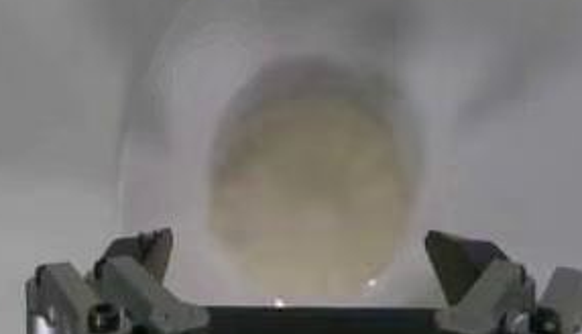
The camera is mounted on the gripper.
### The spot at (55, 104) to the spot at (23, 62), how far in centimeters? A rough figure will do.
2 centimetres

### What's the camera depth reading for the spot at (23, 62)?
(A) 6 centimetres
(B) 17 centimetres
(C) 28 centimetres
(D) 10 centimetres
(C)

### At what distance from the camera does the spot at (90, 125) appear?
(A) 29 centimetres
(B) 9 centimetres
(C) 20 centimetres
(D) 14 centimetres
(A)

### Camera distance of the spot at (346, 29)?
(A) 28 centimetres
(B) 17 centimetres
(A)

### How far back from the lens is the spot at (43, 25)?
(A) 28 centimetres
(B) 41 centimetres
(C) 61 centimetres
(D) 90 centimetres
(A)

